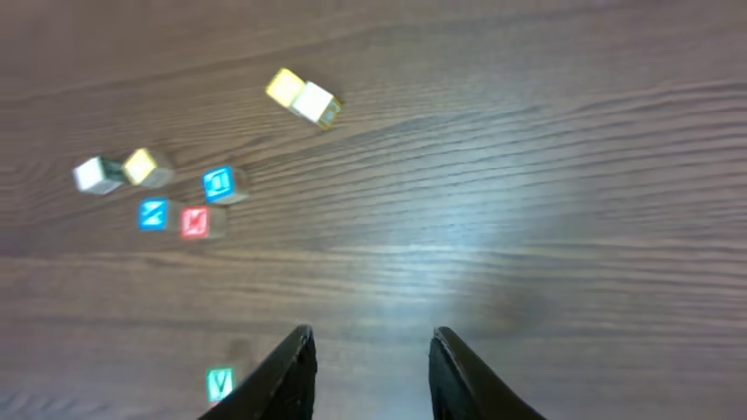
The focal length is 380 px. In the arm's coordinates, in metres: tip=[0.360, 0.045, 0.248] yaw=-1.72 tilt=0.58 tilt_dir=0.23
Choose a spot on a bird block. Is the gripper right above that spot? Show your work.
Bird block: pixel (99, 176)
Spot straight below the gripper: (437, 277)
Error right in the image ≈ -0.366 m
Error up in the image ≈ 0.102 m
Image right, in the arm's axes = (cos(yaw), sin(yaw)) = (cos(-1.72), sin(-1.72)) = (-0.149, -0.989)
Image up, in the arm's axes = (-sin(yaw), cos(yaw)) = (0.989, -0.149)
Move = error right * image right + error up * image up = -0.366 * (-0.149, -0.989) + 0.102 * (0.989, -0.149) = (0.155, 0.347) m
New position = tip + move = (0.360, 0.045) + (0.155, 0.347) = (0.515, 0.392) m
Length of the move = sqrt(0.155^2 + 0.347^2) = 0.380 m
Lined up (within 0.02 m)? 0.380 >= 0.02, so no
